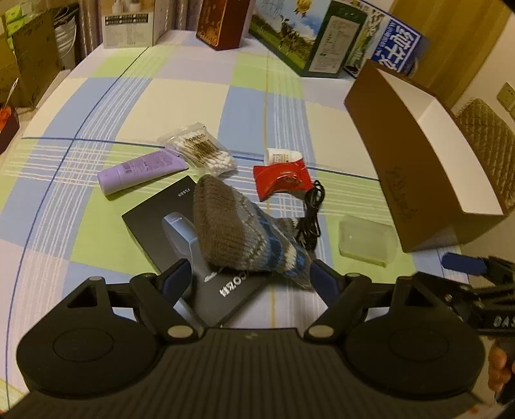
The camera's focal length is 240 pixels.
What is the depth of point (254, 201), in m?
0.289
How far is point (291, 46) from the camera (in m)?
0.460
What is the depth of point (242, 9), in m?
0.401
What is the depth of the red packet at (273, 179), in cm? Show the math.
Physical span ≈ 6.7 cm
Edges: (255, 183), (308, 172)
Apparent span = √((308 - 255)² + (183 - 172)²) = 54 px
Depth = focal length × physical span / apparent span = 240 × 6.7 / 54 = 29.8 cm
